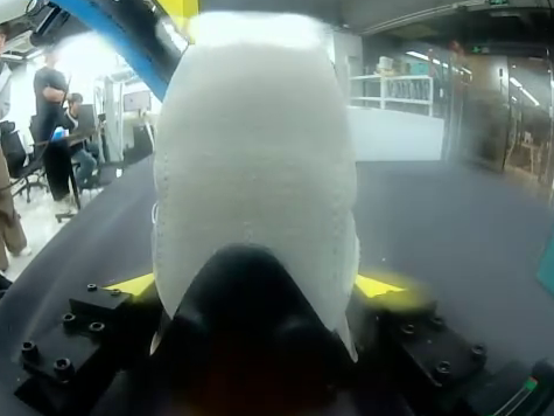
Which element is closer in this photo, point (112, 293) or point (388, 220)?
point (112, 293)

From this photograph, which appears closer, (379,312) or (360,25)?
(379,312)

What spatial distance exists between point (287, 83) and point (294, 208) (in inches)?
1.52

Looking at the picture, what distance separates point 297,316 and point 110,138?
2283mm

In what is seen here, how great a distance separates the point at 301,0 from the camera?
355.0 cm

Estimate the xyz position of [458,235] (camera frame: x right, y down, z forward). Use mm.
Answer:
(172, 29, 185)

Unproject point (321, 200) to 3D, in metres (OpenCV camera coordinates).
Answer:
(0.013, -0.002, 0.072)

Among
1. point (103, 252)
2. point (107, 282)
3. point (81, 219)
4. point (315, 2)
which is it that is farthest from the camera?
point (315, 2)

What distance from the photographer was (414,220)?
0.713 ft

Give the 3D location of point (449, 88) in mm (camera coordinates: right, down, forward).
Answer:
(2447, -1569, 2493)

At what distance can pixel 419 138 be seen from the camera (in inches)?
17.82

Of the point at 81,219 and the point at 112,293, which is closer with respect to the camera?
the point at 112,293

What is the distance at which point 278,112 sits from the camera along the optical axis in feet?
0.228

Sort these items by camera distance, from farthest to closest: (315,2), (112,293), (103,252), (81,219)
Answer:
1. (315,2)
2. (81,219)
3. (103,252)
4. (112,293)

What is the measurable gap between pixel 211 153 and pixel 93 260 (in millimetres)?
153

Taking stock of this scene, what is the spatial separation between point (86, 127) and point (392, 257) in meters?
2.464

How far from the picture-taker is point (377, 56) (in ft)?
13.555

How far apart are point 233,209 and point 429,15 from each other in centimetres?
466.0

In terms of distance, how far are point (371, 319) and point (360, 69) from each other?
5.500m

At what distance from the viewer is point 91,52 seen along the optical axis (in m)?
2.582

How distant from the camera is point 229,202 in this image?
69mm

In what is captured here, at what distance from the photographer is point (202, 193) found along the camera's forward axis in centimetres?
6.8

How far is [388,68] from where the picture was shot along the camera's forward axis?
3.410 meters
